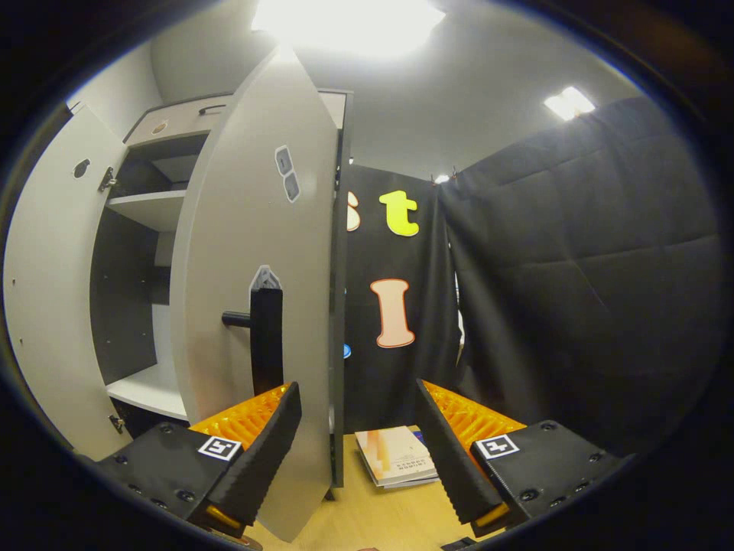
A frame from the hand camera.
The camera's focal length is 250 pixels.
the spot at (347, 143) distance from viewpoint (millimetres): 403
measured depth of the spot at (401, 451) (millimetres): 524
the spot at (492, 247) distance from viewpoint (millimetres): 907
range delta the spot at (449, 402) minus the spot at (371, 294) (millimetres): -876
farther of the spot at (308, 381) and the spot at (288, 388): spot at (308, 381)
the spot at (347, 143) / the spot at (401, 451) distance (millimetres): 876
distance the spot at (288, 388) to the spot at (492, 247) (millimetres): 982
